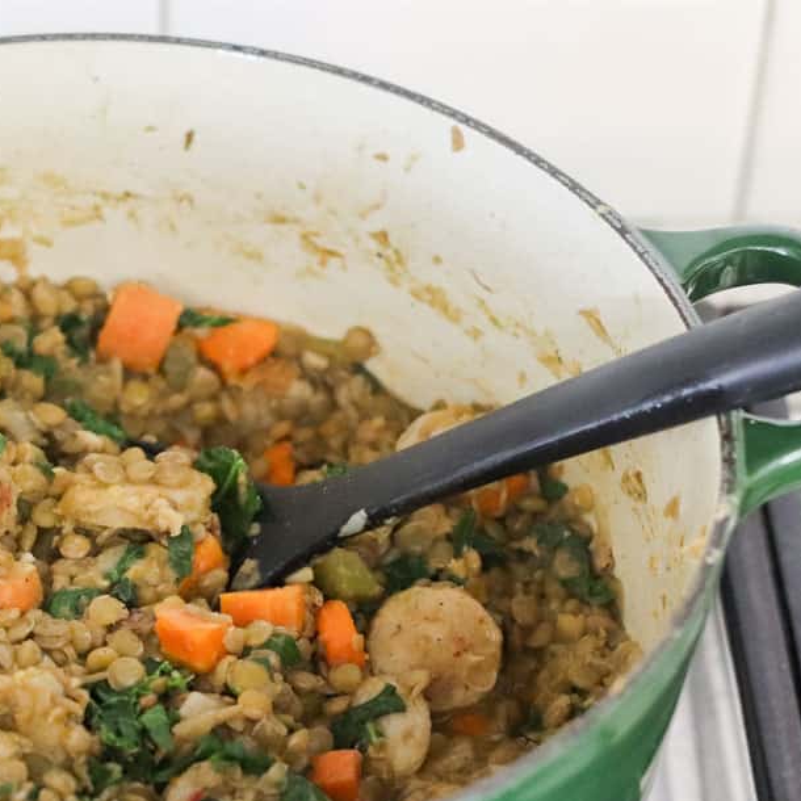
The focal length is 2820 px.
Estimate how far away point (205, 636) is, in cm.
61.4
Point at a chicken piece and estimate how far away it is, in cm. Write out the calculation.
Position in the image: (135, 502)
Edges: (62, 497), (209, 504)
Size in the image = sqrt((209 - 62)^2 + (504 - 497)^2) = 147 px
True size: about 3.3 cm
Distance from the camera = focal length * true size / size in the image = 2820 * 3.3 / 147 = 63.3 cm
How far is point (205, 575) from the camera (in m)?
0.644
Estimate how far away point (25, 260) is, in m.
0.697
